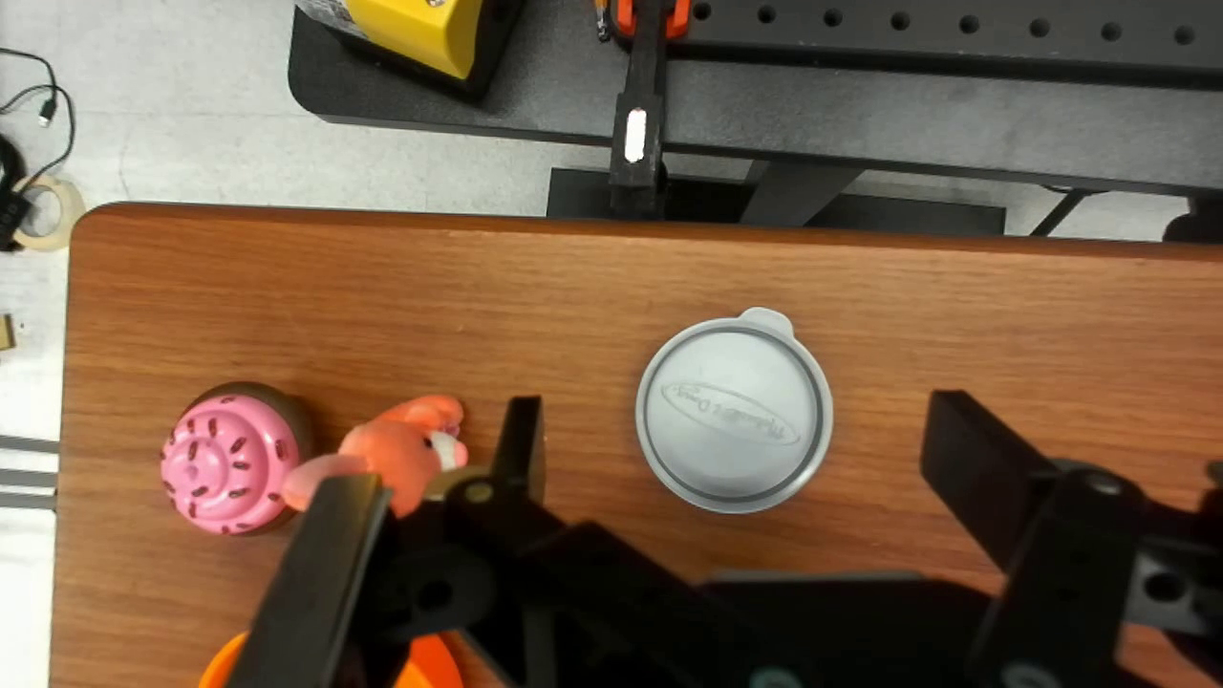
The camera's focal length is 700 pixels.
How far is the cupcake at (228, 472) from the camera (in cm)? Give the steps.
True span: about 4.9 cm
Opposite edges: (206, 531), (262, 385)
Span in pixels = sqrt((262 - 206)^2 + (531 - 385)^2) = 156 px
Depth = focal length * true span / span in pixels = 700 * 4.9 / 156 = 22.0 cm
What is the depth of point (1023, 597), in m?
0.082
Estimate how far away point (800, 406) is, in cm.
24.8
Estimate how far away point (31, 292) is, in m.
1.138
